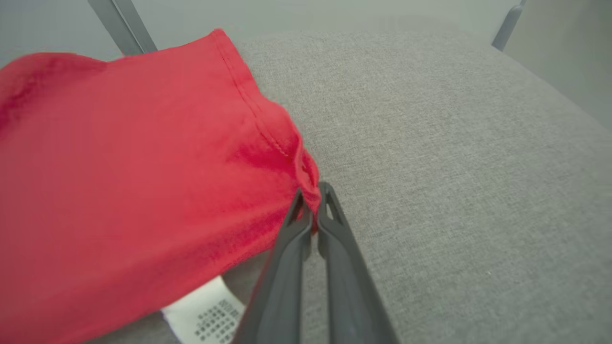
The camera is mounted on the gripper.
closer: pixel (453, 161) or pixel (424, 327) = pixel (424, 327)
pixel (117, 198) depth (mm) = 144
range pixel (117, 198) to pixel (453, 161) (mm) = 220
pixel (436, 314) observed depth (mm) = 112
greater camera distance (pixel (229, 274), pixel (375, 126)) = pixel (375, 126)
